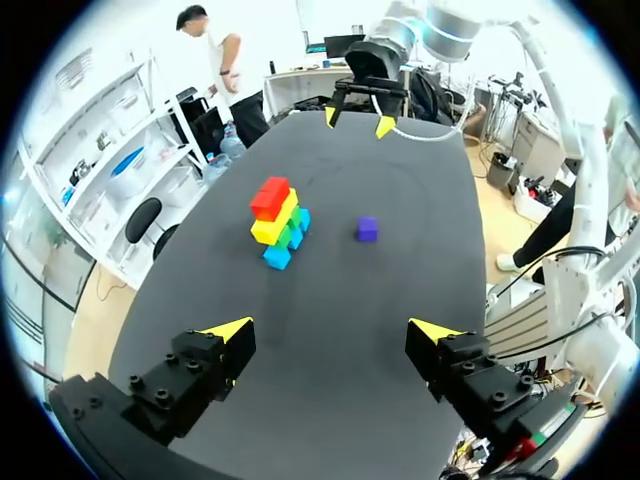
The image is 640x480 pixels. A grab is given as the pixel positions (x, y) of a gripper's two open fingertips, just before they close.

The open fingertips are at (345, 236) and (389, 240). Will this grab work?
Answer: Yes

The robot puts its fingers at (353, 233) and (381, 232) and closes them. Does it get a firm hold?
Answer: Yes

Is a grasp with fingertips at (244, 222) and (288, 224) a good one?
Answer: Yes

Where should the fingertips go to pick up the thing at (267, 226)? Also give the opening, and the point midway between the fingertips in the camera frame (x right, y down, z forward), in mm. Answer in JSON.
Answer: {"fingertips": [[250, 214], [302, 193]], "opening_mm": 85, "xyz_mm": [-80, -62, 306]}

